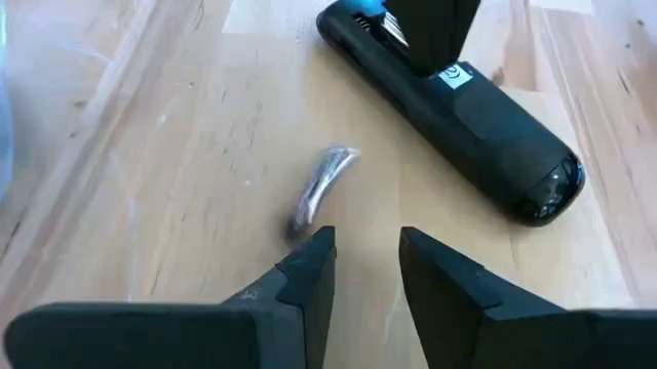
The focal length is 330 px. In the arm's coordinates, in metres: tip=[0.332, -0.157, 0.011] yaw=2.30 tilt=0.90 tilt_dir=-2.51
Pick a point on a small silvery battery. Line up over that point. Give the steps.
Small silvery battery: at (320, 187)
Where the gripper would land: (356, 254)
Offset right in the image ≈ -0.013 m
Offset up in the image ≈ 0.023 m
Image right, in the arm's axes = (cos(yaw), sin(yaw)) = (cos(2.30), sin(2.30)) = (-0.666, 0.746)
Image up, in the arm's axes = (-sin(yaw), cos(yaw)) = (-0.746, -0.666)
Move = offset right × image right + offset up × image up = -0.013 × (-0.666, 0.746) + 0.023 × (-0.746, -0.666) = (-0.008, -0.025) m
Target = tip + move = (0.332, -0.157) + (-0.008, -0.025) = (0.324, -0.182) m
Distance to move = √((-0.008)² + (-0.025)²) = 0.026 m
Lined up before the move (within 0.02 m)? 0.026 ≥ 0.02, so no
